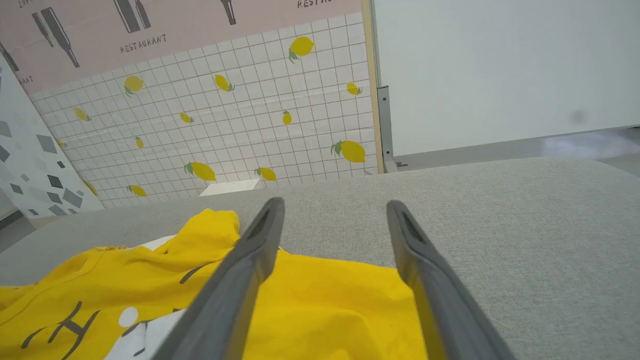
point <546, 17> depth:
777 millimetres
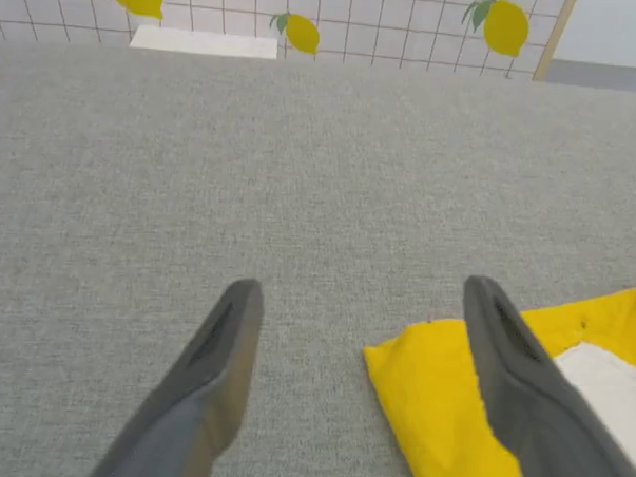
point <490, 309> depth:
101 millimetres
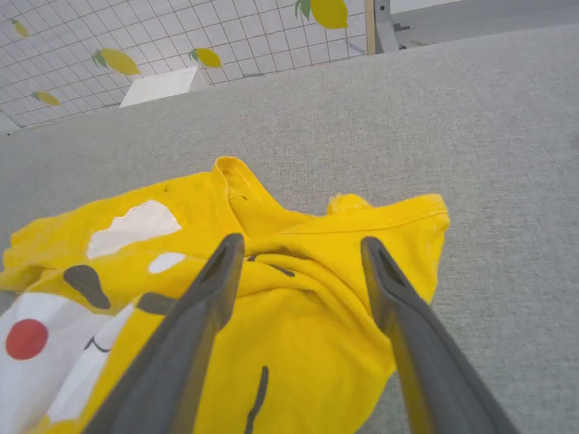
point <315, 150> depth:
227 millimetres
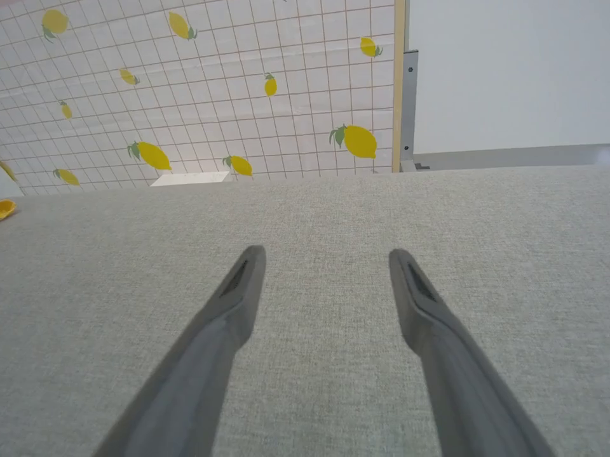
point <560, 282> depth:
164 millimetres
